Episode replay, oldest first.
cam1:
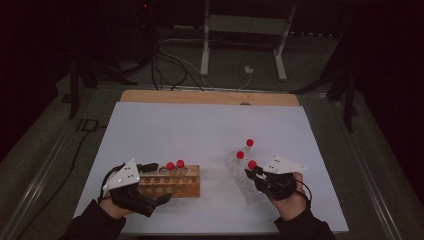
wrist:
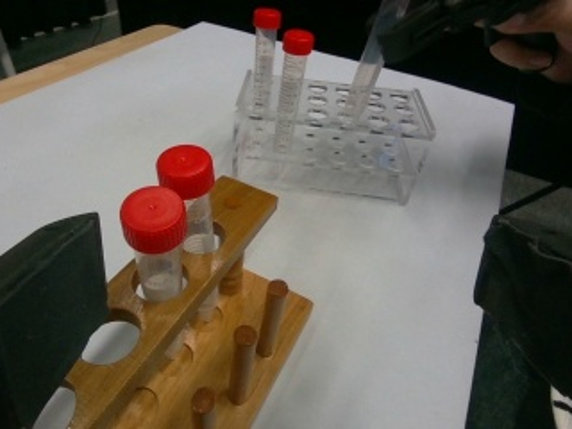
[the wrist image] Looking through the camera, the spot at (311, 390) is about 9 inches away.
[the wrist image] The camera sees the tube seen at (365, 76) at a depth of 11 inches.
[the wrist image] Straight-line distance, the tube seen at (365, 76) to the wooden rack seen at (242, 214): 6 inches.
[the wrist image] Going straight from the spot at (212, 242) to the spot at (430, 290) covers 7 inches.
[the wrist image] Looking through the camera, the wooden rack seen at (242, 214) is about 8 inches away.
